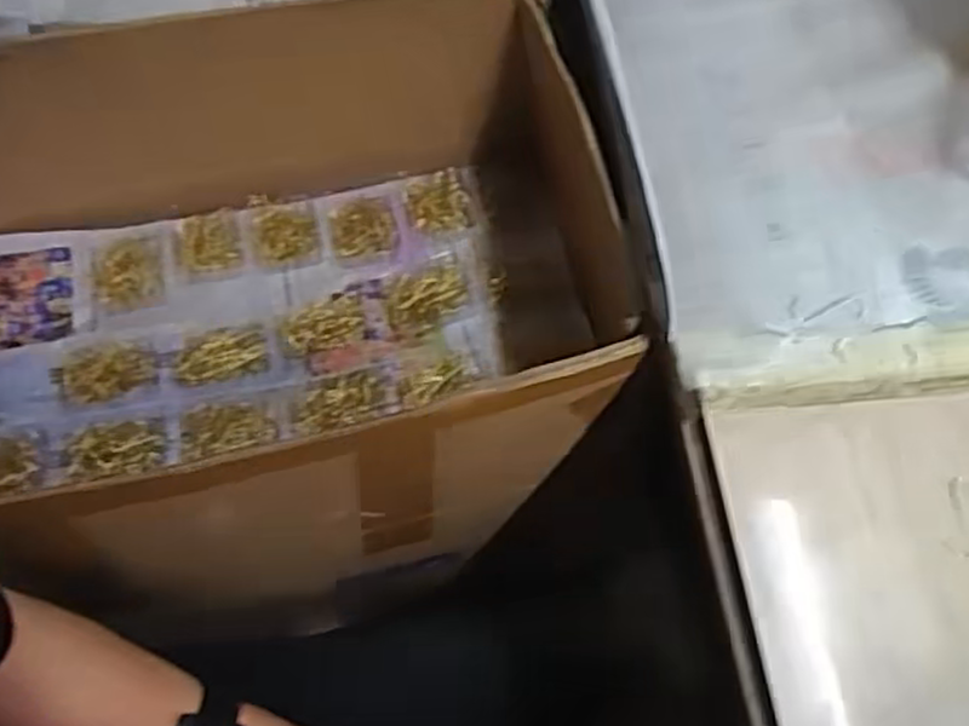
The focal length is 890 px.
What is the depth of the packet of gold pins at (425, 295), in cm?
72.8
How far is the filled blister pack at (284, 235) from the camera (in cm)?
76.4
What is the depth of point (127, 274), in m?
0.73
